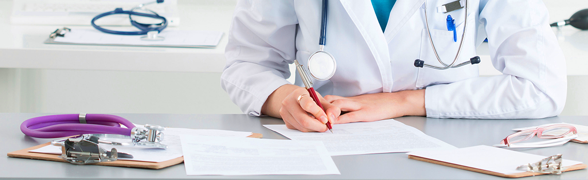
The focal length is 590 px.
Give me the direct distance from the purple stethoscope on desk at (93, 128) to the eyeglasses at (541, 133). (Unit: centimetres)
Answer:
Best guess: 70.1 cm.
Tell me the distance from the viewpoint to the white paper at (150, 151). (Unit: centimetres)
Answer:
81.2 cm from the camera.
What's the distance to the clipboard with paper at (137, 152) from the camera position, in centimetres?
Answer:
Looks like 80.2 cm.
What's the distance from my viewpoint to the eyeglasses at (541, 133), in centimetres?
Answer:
Looks like 96.3 cm.
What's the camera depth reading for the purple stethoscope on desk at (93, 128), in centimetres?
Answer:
Close to 83.5 cm.
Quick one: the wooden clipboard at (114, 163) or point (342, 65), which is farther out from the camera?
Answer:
Point (342, 65).
